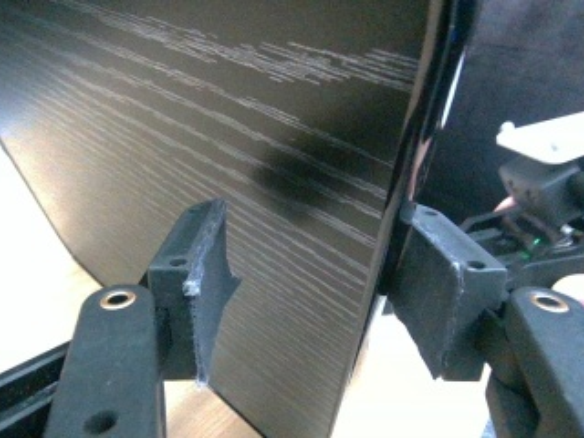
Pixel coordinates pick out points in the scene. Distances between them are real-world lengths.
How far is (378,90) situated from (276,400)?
182mm

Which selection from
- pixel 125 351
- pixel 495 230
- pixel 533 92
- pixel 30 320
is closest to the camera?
pixel 125 351

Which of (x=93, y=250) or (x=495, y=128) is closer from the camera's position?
(x=93, y=250)

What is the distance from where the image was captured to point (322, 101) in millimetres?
78

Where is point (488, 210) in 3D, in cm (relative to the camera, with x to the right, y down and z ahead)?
(56.7, -2.4, 117.6)

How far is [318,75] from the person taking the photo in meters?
0.075

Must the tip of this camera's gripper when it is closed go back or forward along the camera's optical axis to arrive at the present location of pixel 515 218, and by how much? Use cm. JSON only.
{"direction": "forward", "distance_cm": 12.4}

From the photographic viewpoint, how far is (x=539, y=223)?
0.724 feet

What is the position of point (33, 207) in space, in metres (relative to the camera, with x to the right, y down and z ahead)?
(-0.286, -0.013, 0.422)

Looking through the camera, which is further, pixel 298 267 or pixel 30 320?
pixel 30 320

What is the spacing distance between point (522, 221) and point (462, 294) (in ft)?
0.610

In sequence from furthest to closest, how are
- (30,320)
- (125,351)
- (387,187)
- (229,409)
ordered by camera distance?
(30,320), (229,409), (387,187), (125,351)

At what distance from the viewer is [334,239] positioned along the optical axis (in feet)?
0.313

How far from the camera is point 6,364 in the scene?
0.882ft

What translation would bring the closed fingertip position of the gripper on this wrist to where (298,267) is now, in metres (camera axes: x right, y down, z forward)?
(-0.002, 0.007, 0.004)

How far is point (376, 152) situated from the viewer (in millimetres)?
76

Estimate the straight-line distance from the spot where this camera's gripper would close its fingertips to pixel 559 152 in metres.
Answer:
0.150

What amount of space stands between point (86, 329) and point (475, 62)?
1.268 m

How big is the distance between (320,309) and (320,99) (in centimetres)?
6.8

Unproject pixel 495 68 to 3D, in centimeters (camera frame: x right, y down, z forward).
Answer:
(54.6, -40.5, 109.1)

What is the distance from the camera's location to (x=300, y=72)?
7.7 centimetres

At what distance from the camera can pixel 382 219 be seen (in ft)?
0.273

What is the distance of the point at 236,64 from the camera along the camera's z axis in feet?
0.282

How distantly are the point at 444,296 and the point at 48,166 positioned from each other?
266 millimetres

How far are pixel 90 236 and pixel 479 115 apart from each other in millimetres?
1125

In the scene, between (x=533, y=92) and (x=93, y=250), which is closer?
(x=93, y=250)

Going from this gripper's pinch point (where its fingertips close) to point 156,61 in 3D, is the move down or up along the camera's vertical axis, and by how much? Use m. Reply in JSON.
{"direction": "up", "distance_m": 0.050}
